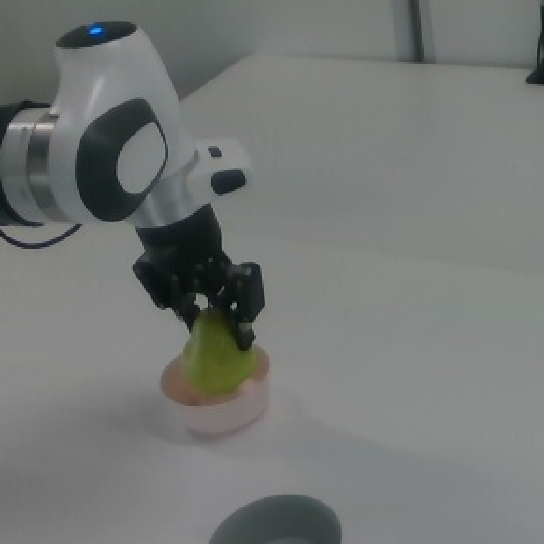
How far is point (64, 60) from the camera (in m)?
0.940
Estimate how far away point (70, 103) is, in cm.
91.9
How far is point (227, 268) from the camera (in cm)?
109.7
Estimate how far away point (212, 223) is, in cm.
108.2
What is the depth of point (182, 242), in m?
1.061
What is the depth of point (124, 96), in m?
0.942
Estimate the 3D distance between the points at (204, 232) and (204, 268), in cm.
4.3
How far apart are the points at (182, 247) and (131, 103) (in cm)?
16.6
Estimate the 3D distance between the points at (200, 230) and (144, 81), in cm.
16.1
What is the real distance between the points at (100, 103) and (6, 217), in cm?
13.0
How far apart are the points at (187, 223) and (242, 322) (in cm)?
13.3
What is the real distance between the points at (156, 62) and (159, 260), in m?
0.194
